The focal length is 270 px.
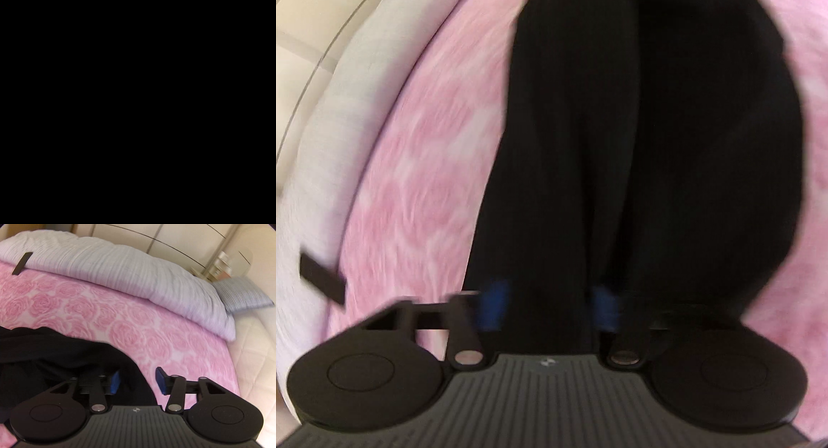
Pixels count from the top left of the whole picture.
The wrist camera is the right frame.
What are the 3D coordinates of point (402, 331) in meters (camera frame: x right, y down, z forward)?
(-0.044, 0.032, 0.066)

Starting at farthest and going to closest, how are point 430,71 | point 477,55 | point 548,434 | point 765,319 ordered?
point 430,71
point 477,55
point 765,319
point 548,434

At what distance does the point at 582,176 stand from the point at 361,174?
1.656 feet

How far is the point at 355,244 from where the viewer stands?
437mm

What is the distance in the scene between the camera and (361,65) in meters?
0.391

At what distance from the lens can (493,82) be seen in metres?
0.313

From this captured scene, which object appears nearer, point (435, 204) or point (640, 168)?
point (640, 168)

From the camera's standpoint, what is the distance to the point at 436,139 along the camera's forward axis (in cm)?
34.6

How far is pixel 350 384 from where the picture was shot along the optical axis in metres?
0.040

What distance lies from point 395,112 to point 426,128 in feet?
0.583

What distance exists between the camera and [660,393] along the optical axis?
0.148 feet

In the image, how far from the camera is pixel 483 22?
382 mm

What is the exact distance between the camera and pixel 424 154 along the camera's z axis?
35.4 cm

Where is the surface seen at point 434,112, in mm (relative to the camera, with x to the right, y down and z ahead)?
(-187, -177, 372)

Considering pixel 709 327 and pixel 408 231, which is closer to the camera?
pixel 709 327

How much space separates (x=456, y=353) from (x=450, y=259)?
22.8 cm

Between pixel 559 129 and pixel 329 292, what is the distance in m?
0.562
